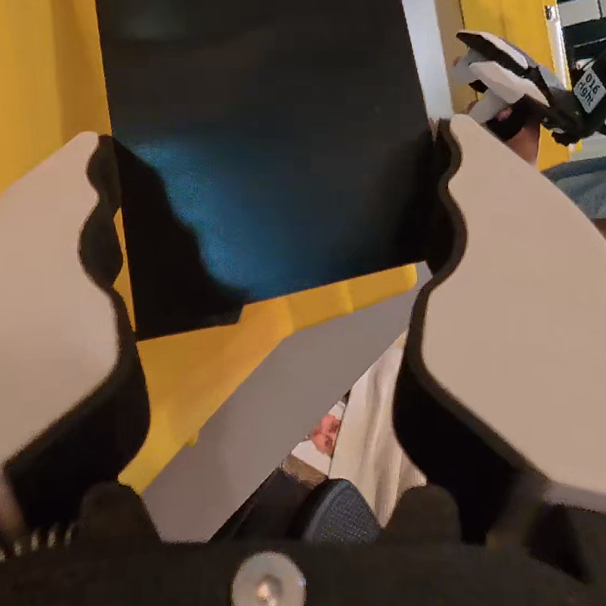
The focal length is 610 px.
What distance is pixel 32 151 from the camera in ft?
0.630

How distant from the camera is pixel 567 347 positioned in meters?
0.080

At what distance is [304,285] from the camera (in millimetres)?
129

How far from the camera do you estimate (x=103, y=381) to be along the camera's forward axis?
7.4 cm

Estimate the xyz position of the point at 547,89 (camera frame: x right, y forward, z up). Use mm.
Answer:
(237, 565, 212)

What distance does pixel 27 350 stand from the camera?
0.254ft

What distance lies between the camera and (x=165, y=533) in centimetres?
25.0

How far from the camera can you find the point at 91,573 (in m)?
0.057

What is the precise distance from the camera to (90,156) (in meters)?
0.109

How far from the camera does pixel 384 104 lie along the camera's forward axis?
0.126 meters
